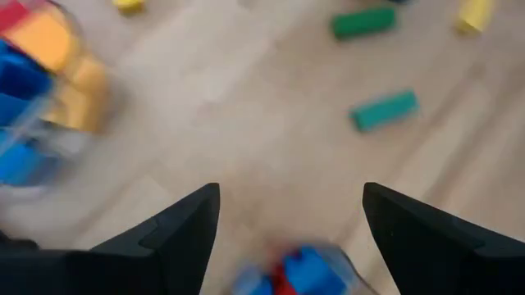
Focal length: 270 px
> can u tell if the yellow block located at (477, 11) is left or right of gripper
right
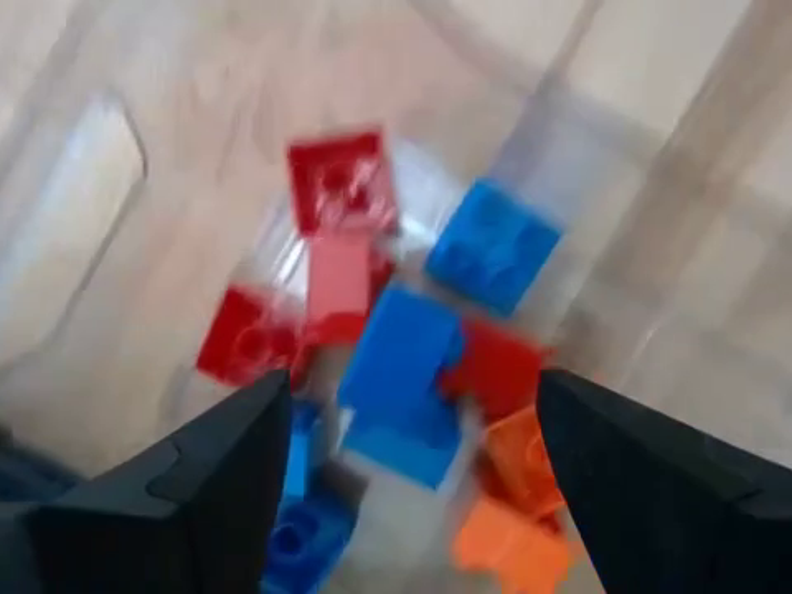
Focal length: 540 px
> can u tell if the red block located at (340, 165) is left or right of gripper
left
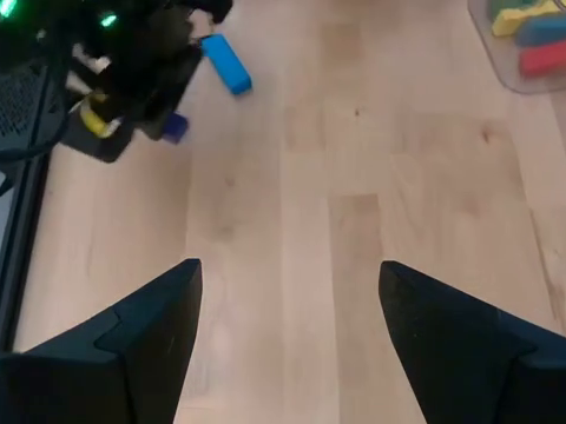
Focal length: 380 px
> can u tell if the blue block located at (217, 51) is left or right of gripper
left
